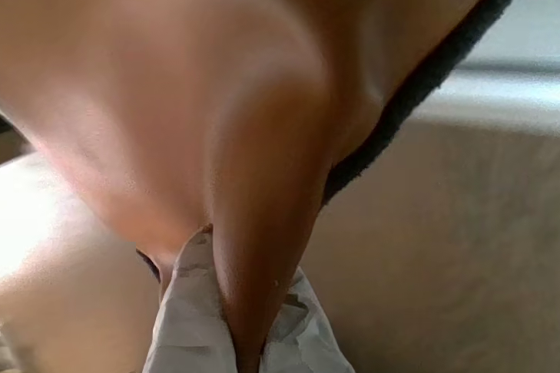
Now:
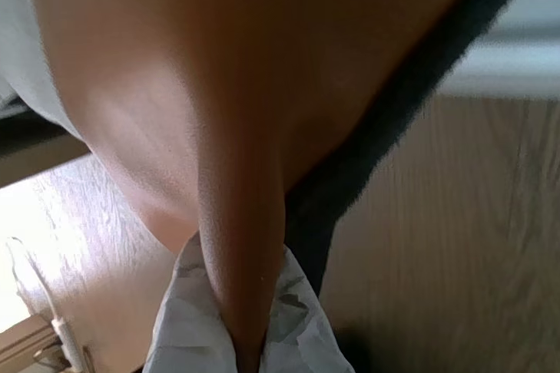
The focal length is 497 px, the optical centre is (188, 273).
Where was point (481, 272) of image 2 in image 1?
[431, 277]
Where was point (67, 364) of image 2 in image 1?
[8, 366]
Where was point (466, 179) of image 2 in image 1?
[417, 191]
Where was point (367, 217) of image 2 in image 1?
[321, 224]
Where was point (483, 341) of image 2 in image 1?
[432, 340]
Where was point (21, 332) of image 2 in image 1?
out of view
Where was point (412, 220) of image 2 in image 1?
[365, 228]
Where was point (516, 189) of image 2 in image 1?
[464, 201]
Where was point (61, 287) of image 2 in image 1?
out of view
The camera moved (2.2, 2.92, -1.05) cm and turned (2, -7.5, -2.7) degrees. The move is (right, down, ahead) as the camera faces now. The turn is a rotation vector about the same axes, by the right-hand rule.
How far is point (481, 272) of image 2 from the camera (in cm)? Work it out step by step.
Match in image 1: (431, 277)
Lens distortion: small
Corrected for the turn = (431, 277) rotated by (-2, 7.5, 2.7) degrees = (517, 309)
Parallax in y = 309 - 272 = 37 px
Pixels from centre = 309 - 273 = 36 px
Depth = (focal length · move down - pixels from centre · move ahead) / parallax = (497 · 2.92 - 36 · (-1.05)) / 37 = (1451.24 - (-37.8)) / 37 = 1489.04 / 37 = 40.2 cm
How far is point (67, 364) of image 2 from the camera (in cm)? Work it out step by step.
Match in image 1: (8, 366)
Lens distortion: small
Corrected for the turn = (8, 366) rotated by (-2, 7.5, 2.7) degrees = (73, 373)
Parallax in y = 373 - 364 = 9 px, too small to triangulate
Estimated depth ≈ 188.6 cm
